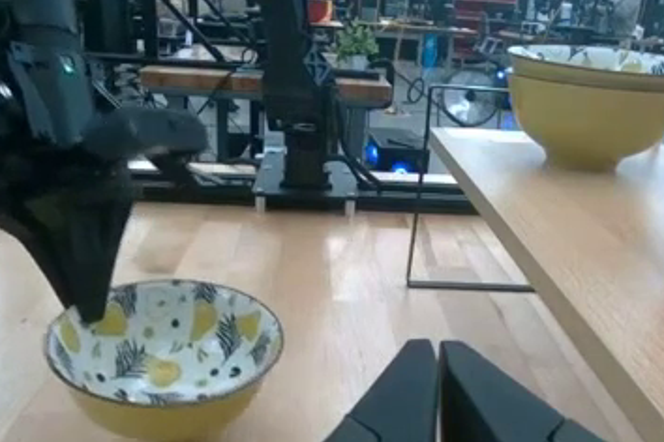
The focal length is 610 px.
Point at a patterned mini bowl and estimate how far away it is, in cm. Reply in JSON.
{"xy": [162, 368], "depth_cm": 36.3}
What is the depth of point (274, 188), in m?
0.73
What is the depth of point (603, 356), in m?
0.19
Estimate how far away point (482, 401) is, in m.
0.08
